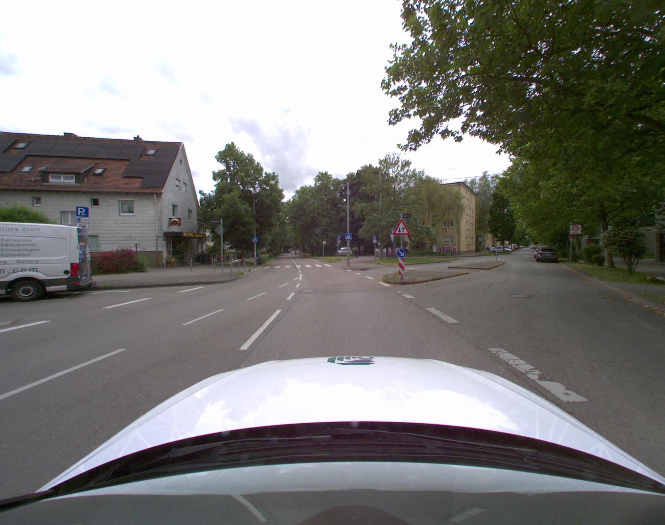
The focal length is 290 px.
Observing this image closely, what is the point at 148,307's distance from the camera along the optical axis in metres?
8.50

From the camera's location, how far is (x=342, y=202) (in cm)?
5966

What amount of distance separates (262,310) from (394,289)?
17.5ft

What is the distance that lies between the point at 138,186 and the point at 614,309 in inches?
1172

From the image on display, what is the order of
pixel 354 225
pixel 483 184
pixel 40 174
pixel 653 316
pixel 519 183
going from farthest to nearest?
1. pixel 483 184
2. pixel 354 225
3. pixel 40 174
4. pixel 519 183
5. pixel 653 316

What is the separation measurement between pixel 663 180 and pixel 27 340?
18.8 meters

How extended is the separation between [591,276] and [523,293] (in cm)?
791

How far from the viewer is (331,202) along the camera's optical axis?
205 feet

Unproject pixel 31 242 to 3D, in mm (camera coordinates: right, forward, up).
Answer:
(-9691, 9730, 676)

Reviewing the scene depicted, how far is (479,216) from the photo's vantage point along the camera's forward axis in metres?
72.9

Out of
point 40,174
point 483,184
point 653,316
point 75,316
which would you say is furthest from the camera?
point 483,184

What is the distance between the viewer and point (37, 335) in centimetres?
578

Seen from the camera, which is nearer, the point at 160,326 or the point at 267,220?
the point at 160,326

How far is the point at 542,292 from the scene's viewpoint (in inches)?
370

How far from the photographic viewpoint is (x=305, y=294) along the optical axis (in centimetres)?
1019

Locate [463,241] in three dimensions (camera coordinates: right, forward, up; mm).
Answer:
(23846, 50524, 3746)

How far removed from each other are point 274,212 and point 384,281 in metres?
20.4

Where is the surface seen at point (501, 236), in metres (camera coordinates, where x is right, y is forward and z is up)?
(35.21, 57.38, 5.29)

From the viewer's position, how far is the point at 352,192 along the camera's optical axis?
201 ft

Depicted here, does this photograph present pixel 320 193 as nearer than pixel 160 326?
No

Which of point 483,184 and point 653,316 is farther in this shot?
point 483,184

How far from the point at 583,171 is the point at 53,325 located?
14384 mm

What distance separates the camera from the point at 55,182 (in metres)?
23.6
